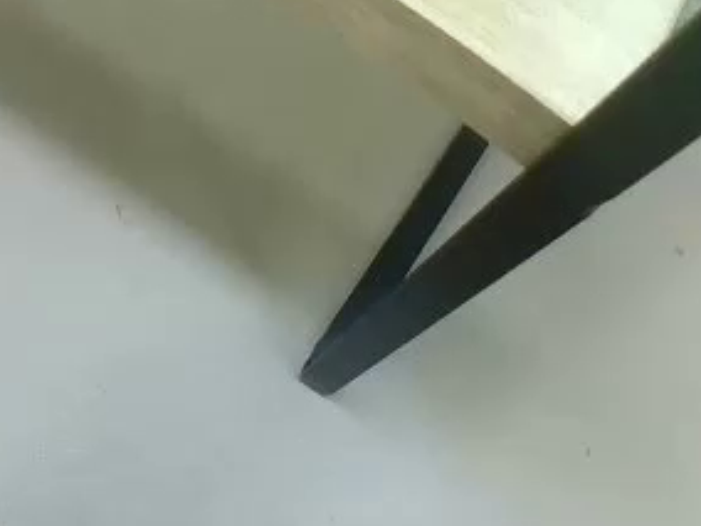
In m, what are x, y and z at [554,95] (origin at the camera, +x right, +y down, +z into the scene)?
(0.028, -0.023, 0.119)

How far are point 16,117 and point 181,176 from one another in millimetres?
56

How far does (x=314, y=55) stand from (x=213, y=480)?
5.73 inches

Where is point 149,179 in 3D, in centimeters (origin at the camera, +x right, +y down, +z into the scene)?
(-6.2, -2.7, 27.1)

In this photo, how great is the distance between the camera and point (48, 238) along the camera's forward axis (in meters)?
0.257

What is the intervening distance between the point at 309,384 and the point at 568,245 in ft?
0.344

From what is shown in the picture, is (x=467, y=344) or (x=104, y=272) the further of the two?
(x=467, y=344)

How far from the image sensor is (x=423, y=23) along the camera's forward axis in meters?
0.119

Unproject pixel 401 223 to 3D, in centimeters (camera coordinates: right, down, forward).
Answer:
(1.7, -1.3, 28.9)

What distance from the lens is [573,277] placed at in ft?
0.982

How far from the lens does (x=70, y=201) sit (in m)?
0.262

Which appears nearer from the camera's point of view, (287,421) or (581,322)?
(287,421)

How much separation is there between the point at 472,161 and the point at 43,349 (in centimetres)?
15.4

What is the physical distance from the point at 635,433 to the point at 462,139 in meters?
0.115

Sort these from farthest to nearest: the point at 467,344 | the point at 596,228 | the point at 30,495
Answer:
1. the point at 596,228
2. the point at 467,344
3. the point at 30,495

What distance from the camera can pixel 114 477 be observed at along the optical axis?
241 millimetres

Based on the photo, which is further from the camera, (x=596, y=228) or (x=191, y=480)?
(x=596, y=228)

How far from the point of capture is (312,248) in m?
0.278

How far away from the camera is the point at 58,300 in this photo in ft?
0.826

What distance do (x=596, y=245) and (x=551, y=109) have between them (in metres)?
0.197

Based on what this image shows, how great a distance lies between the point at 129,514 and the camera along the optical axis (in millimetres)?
239

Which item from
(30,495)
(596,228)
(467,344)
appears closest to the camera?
(30,495)

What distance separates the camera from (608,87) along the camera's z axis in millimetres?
122
